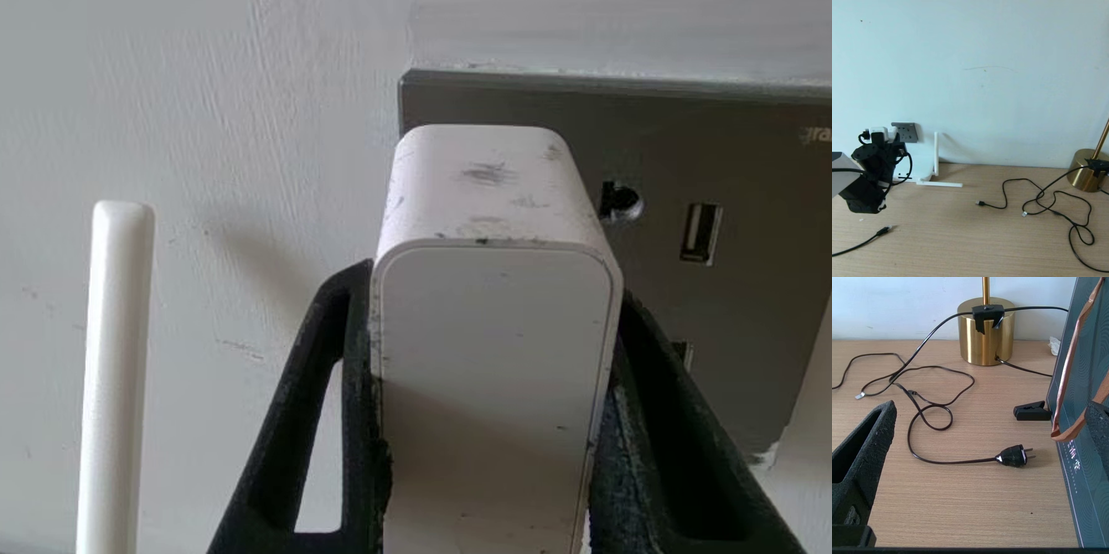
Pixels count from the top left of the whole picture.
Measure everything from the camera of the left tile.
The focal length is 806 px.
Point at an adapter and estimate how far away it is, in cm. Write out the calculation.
Position in the image: (494, 369)
Edge pixels: (373, 356), (610, 364)
Size in pixels = √((610 - 373)² + (364 - 356)²) = 237 px
Actual size ≈ 2.9 cm
Distance = focal length · actual size / size in pixels = 806 · 2.9 / 237 = 9.9 cm
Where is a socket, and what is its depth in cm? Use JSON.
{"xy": [733, 244], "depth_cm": 14.7}
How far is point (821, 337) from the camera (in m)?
0.157
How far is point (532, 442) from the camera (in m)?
0.106
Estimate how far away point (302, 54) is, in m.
0.157
